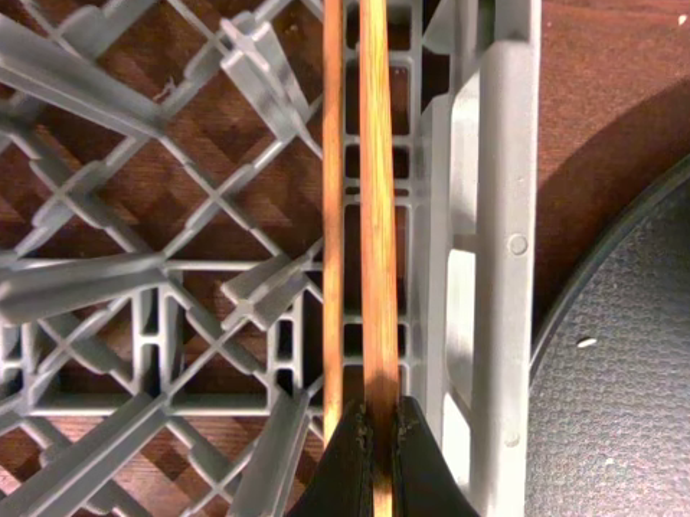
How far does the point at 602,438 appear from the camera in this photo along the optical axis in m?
0.190

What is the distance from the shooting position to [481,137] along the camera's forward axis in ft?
0.310

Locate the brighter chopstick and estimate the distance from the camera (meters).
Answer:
(375, 215), 0.096 meters

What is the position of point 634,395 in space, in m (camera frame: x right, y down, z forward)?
(0.124, 0.059, 0.188)

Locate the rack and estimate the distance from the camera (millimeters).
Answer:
(503,258), 90 millimeters

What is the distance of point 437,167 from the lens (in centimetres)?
13.3

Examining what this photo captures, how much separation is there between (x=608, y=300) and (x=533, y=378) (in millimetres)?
45

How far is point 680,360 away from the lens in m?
0.187

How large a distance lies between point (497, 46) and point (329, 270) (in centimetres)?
9.3

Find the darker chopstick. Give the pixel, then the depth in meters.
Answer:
(333, 215), 0.161 meters

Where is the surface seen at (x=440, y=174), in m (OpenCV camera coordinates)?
(0.027, -0.024, 0.132)

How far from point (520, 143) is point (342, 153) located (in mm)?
83

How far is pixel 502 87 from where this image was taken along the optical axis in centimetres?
8.8

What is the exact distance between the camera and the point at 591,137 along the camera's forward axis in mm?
185

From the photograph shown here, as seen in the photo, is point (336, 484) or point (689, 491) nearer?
point (336, 484)

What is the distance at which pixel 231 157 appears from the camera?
18.4 centimetres

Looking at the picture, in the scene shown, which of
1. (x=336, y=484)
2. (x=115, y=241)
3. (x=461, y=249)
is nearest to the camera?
(x=336, y=484)

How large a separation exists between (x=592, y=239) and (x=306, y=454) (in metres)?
0.147

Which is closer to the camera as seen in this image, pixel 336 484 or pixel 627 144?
pixel 336 484

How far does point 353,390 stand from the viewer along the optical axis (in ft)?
0.586
